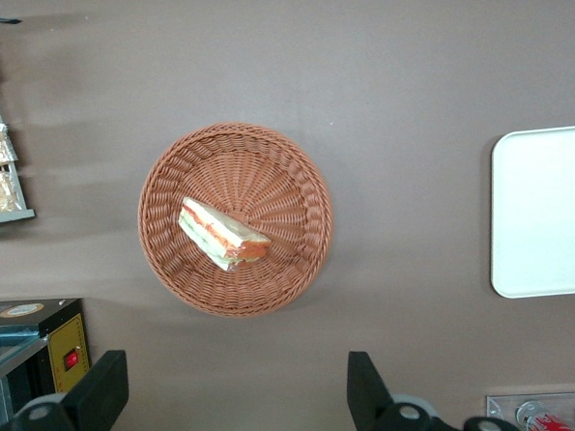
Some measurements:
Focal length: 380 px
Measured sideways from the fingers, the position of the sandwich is 2.0 in left.
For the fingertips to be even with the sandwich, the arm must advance 13.9 in.
